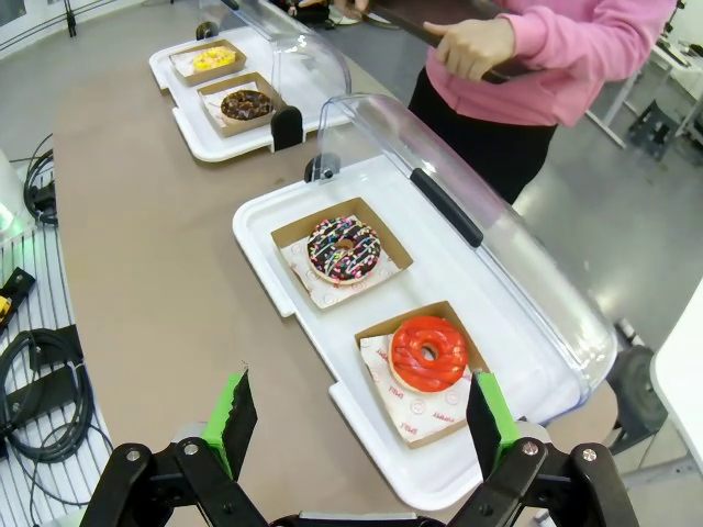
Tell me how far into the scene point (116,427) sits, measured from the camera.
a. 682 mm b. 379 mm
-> b.
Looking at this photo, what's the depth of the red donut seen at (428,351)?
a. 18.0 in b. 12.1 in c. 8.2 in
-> a.
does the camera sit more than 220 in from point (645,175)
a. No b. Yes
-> a.
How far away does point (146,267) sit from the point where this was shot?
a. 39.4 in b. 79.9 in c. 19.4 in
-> c.
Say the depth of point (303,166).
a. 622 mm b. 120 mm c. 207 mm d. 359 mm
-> a.
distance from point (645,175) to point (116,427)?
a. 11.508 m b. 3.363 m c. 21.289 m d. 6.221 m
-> b.
